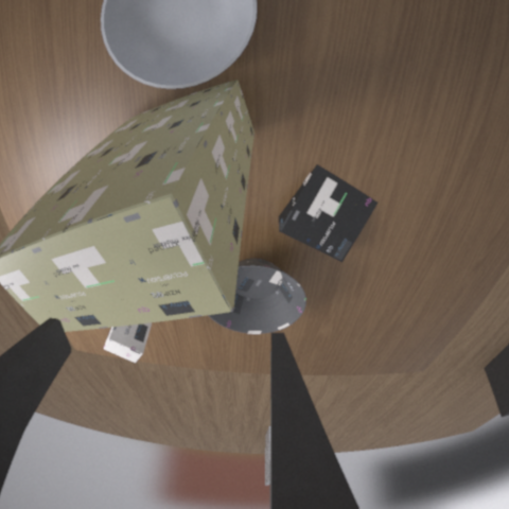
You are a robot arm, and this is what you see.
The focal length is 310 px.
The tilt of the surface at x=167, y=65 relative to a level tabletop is 42 deg.
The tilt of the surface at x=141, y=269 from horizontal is 0 deg.
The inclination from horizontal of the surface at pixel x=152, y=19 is 2 deg.
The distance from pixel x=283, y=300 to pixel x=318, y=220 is 6in.
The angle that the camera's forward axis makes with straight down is 41 deg.
